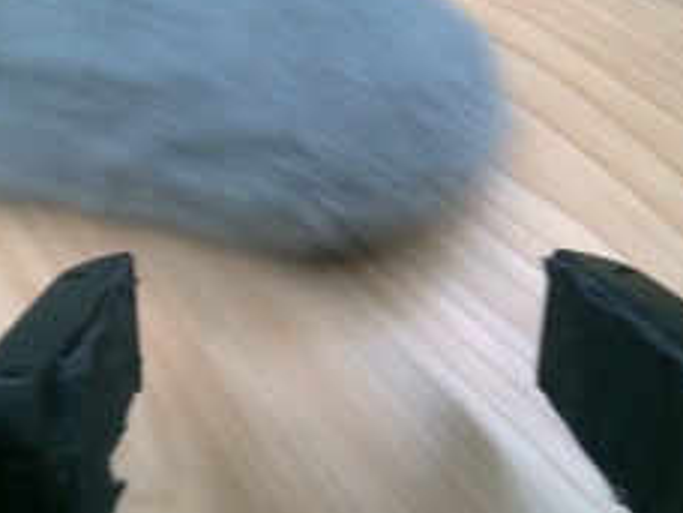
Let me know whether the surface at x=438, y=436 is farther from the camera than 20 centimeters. No.
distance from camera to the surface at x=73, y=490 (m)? About 0.066 meters.
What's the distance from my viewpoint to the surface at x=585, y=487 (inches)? About 4.7 inches.
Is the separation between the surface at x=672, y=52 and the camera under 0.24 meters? Yes.
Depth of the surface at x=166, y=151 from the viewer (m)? About 0.117 meters.
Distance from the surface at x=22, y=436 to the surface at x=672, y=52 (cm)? About 17.4 centimeters.
